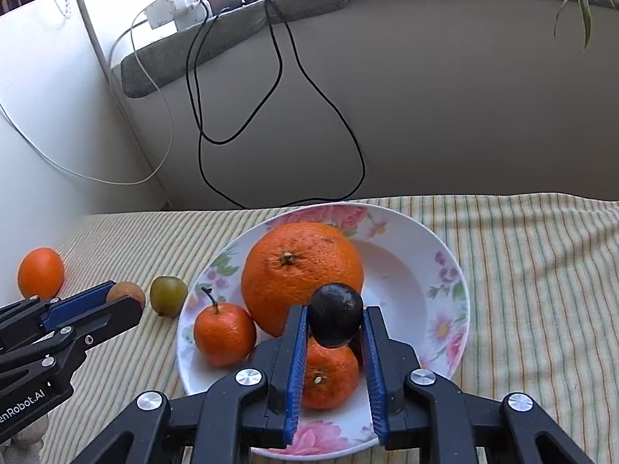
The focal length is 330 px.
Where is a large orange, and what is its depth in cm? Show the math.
Position in the image: (295, 258)
Edge pixels: (243, 299), (350, 242)
Apparent span = sqrt((350 - 243)**2 + (299 - 242)**2) = 121 px
True span ~ 6.8 cm
Depth = focal length * true span / apparent span = 330 * 6.8 / 121 = 18.5 cm
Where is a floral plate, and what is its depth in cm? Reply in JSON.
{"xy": [414, 279], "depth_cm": 19.6}
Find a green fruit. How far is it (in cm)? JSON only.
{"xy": [169, 291], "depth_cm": 22.7}
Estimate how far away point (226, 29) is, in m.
0.364
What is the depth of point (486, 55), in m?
0.326
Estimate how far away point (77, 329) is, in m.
0.123
